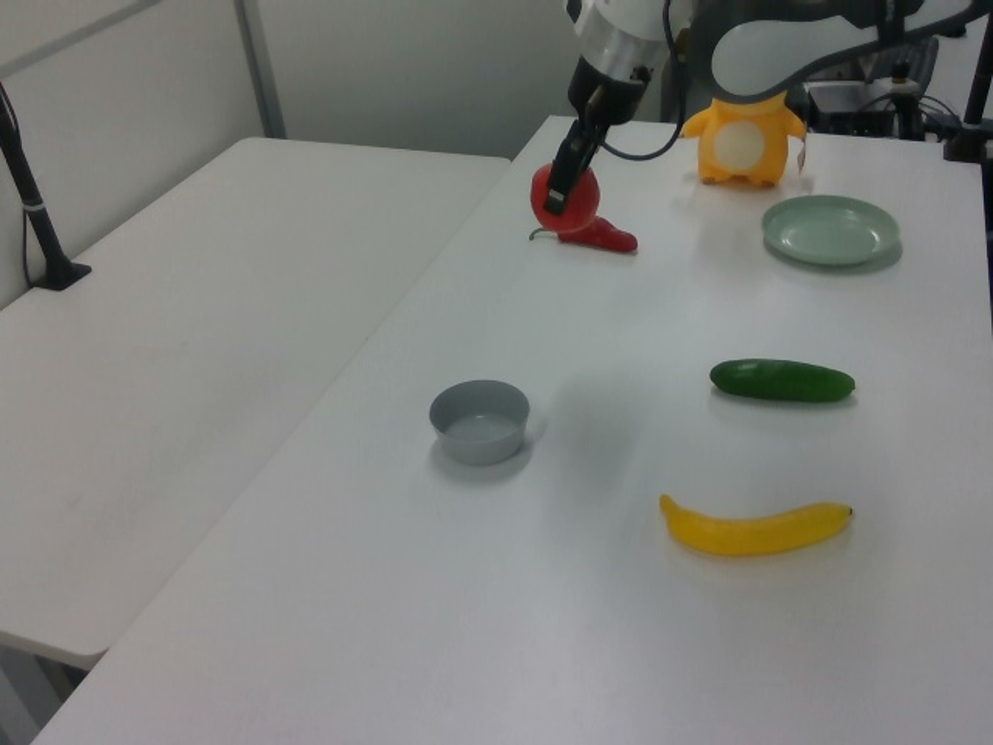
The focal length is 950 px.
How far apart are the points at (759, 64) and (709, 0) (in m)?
0.074
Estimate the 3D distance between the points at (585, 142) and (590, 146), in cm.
2.4
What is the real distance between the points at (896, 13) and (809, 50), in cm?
7.1
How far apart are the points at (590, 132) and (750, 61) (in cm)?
21.6
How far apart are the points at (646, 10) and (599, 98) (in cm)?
10.3
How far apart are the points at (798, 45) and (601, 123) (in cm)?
23.0
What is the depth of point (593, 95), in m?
0.946
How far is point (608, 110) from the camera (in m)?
0.953
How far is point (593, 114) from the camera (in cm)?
95.8
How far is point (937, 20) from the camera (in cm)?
77.4
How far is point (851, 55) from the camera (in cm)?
79.5
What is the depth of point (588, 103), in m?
0.954
